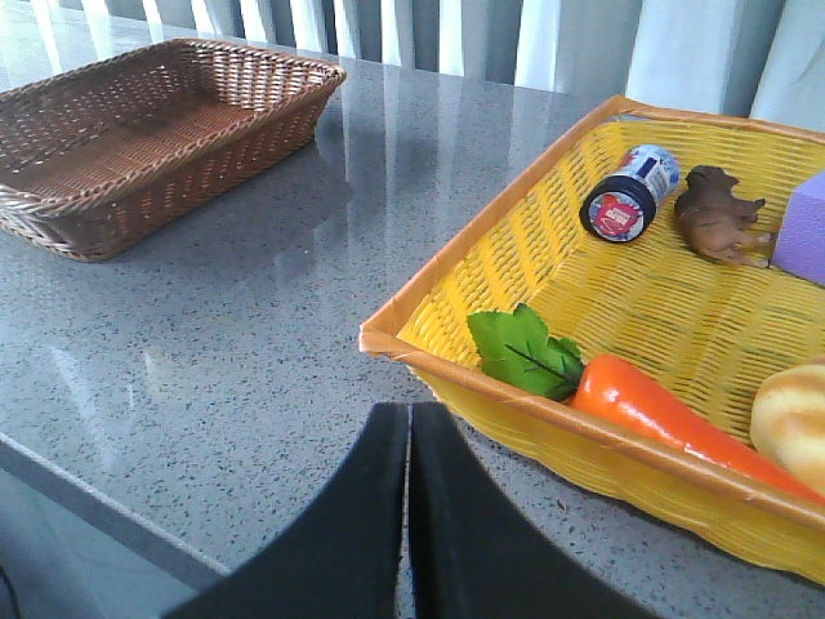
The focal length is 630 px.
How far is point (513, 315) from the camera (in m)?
0.32
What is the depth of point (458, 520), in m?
0.07
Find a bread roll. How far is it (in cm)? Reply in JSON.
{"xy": [789, 402], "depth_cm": 30.6}
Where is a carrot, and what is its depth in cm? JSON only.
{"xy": [616, 392], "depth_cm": 29.9}
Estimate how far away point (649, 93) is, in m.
0.74
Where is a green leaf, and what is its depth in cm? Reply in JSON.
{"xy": [517, 347], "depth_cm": 32.1}
